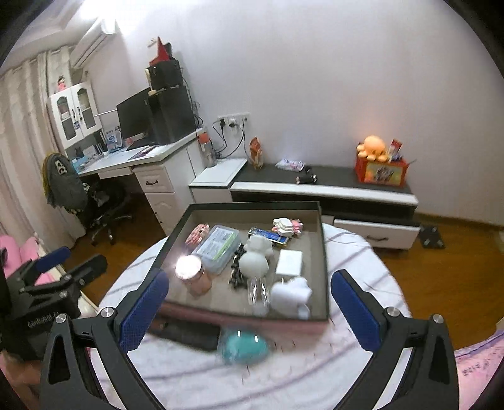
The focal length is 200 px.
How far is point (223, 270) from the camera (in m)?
0.341
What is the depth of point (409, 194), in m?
0.882
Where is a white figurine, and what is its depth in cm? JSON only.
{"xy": [252, 264], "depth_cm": 30.1}
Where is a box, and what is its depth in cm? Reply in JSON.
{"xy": [370, 171], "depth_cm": 98.5}
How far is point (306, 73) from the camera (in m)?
0.929
